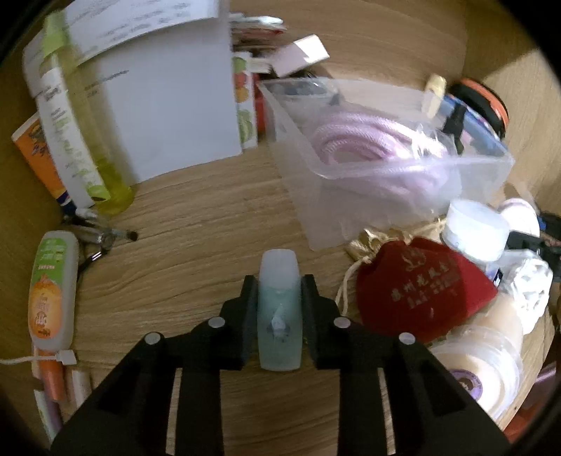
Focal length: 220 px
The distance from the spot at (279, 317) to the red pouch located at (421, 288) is 73 mm.
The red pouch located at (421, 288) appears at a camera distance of 89 mm.
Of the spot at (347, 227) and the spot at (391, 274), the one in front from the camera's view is the spot at (391, 274).
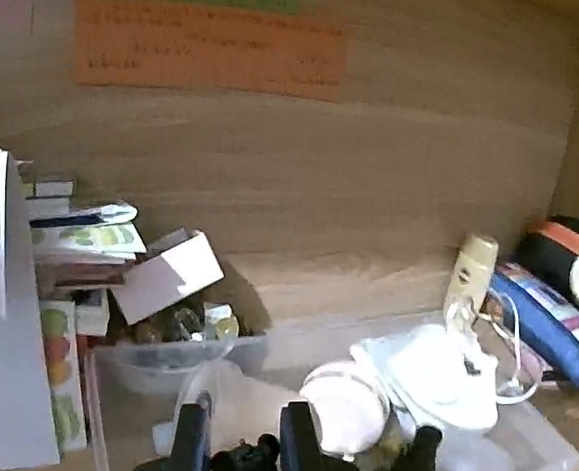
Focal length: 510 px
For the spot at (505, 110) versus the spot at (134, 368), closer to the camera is the spot at (134, 368).
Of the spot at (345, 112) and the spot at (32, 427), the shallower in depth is the spot at (32, 427).
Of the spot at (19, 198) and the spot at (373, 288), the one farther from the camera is the spot at (373, 288).
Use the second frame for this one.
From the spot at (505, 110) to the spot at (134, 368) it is 431 mm.
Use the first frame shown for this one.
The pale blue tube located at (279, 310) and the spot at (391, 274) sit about 63 mm from each other.
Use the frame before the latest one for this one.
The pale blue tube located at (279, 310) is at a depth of 101 mm.
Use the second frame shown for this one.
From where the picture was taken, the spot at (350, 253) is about 480 mm away.
